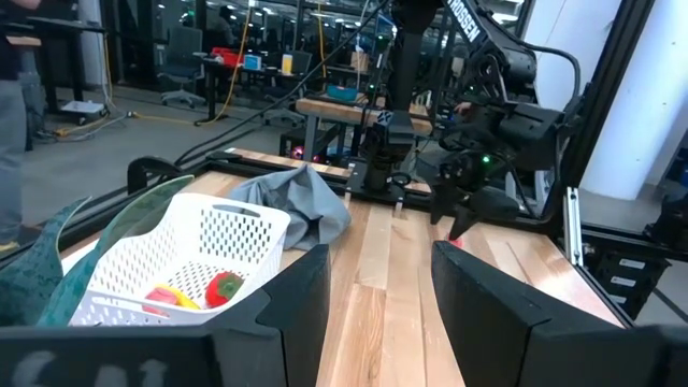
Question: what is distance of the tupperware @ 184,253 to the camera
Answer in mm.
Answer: That's 445mm.

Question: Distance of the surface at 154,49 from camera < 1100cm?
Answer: Yes.

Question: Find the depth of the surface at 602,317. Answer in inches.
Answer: Around 18.6in.

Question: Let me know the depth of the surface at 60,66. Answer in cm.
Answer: Looks like 357.0cm.

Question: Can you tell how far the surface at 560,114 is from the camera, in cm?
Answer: About 42.0cm.

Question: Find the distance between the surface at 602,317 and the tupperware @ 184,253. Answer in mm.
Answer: Somewhere around 569mm.

